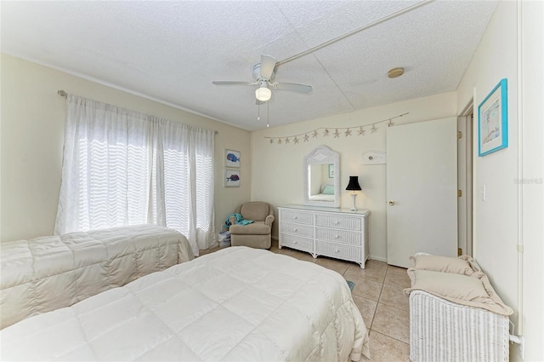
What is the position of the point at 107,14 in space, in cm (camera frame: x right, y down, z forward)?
(-123, -124, 150)

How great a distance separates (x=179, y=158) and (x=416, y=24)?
3.34 meters

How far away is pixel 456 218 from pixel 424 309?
189 cm

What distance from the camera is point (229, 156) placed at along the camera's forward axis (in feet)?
13.9

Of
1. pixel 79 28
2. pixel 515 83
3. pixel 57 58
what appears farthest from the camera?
pixel 57 58

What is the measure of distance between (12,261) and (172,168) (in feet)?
6.40

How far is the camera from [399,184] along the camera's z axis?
298cm

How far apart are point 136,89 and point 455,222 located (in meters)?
4.63

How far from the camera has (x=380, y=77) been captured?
236 cm

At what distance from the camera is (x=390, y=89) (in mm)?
2658

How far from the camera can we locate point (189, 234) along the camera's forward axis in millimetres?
3430

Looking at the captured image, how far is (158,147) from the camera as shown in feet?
10.1

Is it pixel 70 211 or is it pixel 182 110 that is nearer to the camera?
pixel 70 211

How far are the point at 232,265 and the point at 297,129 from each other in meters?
3.19

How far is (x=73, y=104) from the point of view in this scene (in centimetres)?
236

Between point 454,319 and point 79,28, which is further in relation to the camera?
point 79,28

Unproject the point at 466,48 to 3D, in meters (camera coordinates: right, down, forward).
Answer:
(1.78, -1.21, 1.83)

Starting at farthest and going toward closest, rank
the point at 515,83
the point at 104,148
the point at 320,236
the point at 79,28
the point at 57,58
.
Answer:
1. the point at 320,236
2. the point at 104,148
3. the point at 57,58
4. the point at 79,28
5. the point at 515,83

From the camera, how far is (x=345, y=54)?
6.35ft

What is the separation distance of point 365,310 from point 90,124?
3802 mm

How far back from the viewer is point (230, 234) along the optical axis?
3736 mm

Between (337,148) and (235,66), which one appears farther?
(337,148)

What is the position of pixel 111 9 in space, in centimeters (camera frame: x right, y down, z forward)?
(-116, -124, 145)
